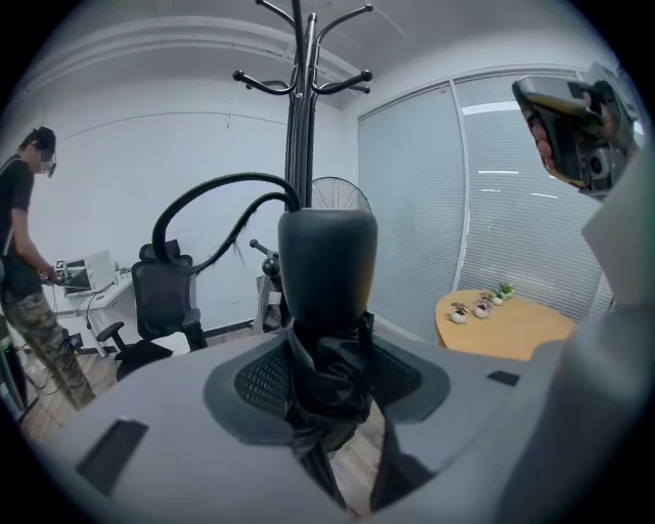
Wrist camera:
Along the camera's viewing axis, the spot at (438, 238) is 106.8cm out.
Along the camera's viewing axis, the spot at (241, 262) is 136.3cm out.
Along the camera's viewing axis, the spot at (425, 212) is 112.2cm out.
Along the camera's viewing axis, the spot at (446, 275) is 104.6cm out.
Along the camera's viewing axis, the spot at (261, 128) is 116.5cm out.
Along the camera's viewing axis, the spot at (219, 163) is 105.0cm out.
